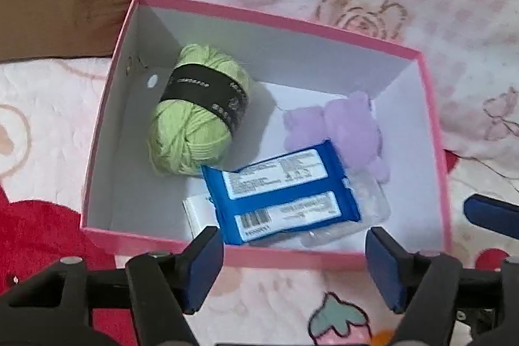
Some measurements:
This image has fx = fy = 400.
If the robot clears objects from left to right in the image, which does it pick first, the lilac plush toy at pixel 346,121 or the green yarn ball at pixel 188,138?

the green yarn ball

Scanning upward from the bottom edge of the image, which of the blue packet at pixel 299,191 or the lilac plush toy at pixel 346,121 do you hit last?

the lilac plush toy

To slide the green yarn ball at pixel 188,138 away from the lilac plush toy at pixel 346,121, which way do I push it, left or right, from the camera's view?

left

